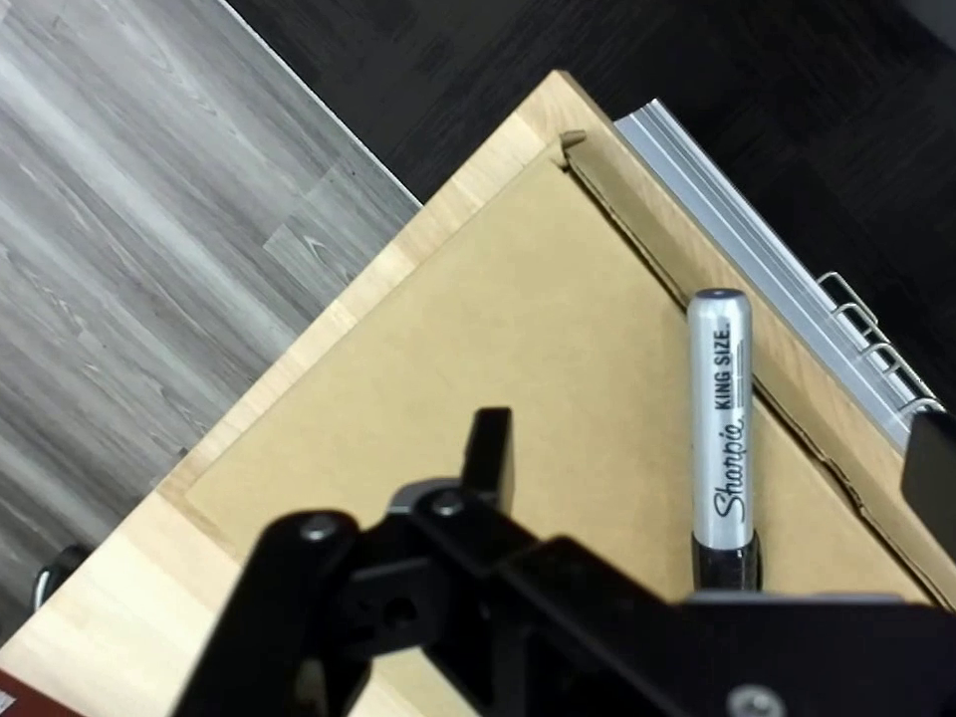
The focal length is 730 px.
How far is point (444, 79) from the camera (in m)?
1.144
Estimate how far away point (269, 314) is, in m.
1.333
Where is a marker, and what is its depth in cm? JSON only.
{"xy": [718, 315], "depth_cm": 23.4}
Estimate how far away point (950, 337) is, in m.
1.168
